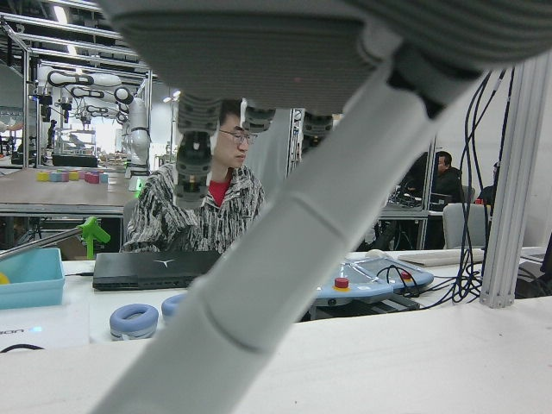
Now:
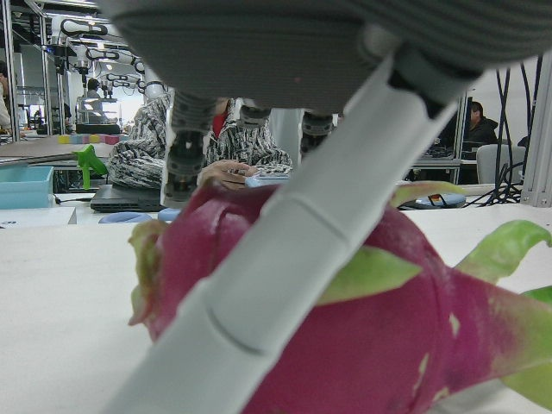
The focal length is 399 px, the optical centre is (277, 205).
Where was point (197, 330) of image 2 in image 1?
moved
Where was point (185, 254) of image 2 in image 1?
out of view
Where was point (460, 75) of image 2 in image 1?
on the gripper
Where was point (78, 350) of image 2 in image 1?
out of view
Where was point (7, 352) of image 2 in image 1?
out of view
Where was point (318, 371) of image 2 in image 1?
out of view
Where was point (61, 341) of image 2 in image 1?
out of view
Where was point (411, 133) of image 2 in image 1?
on the gripper
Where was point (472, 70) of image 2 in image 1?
on the gripper
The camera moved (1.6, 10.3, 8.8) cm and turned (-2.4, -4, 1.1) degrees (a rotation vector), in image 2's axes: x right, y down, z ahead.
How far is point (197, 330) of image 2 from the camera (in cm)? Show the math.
Match in image 1: it moved, so can't triangulate
Depth ~ 6.4 cm
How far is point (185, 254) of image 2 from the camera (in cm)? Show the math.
Match in image 1: out of view, so can't triangulate
Depth ~ 12.7 cm
